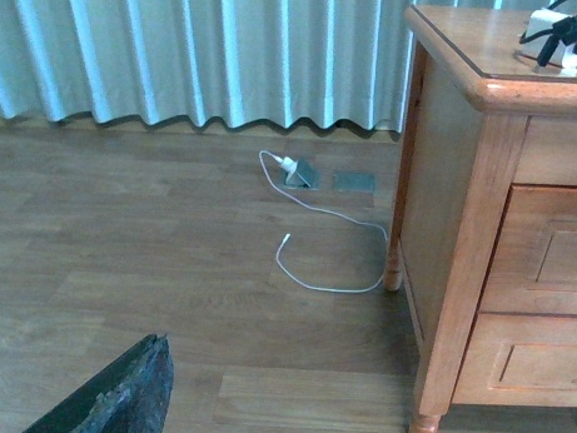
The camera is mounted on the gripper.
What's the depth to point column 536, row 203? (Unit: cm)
approx. 44.8 cm
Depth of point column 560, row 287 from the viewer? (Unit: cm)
approx. 49.4 cm
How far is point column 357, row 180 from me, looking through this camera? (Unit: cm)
approx. 146.5 cm
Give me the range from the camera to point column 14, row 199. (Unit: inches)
approx. 52.6 in
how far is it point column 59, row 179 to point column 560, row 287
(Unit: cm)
approx. 133.1 cm
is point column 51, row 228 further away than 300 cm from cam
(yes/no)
no
